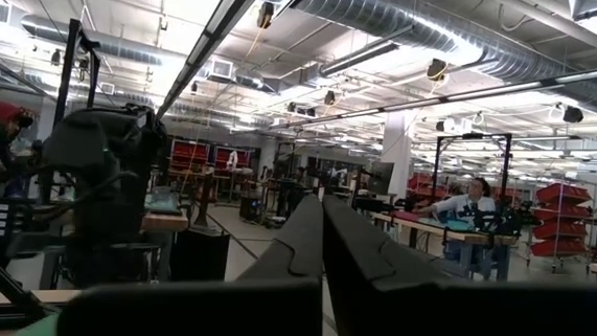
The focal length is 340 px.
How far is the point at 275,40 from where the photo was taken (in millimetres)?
4324

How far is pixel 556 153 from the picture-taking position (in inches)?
197.56

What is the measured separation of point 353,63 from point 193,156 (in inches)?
107.55

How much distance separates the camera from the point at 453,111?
5262mm

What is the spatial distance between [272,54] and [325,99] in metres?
1.182

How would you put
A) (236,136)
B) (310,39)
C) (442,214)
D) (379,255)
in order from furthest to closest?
(236,136), (310,39), (442,214), (379,255)

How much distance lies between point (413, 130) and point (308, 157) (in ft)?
5.460

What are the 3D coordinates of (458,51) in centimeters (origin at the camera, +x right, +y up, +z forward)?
(151.3, 110.0, 323.8)

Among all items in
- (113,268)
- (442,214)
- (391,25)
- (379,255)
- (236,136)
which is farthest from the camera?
(236,136)

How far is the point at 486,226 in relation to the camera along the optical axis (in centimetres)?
337.3

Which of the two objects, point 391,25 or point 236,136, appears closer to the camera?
point 391,25

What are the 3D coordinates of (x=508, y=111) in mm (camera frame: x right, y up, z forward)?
(3132, 844, 5146)

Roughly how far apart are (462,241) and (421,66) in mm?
2323

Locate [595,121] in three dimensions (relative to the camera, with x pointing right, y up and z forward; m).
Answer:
(4.132, 0.642, 4.851)

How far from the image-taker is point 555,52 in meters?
3.699

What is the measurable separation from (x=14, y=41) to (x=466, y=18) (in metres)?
5.622

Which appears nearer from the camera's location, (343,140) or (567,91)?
(567,91)

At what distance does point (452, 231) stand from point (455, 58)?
1686mm

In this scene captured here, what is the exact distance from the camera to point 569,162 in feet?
16.400

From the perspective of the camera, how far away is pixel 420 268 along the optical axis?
6.4 cm

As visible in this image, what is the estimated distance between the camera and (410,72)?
462.9cm

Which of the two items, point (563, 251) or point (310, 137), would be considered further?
point (310, 137)

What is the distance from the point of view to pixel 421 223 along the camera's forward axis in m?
3.533
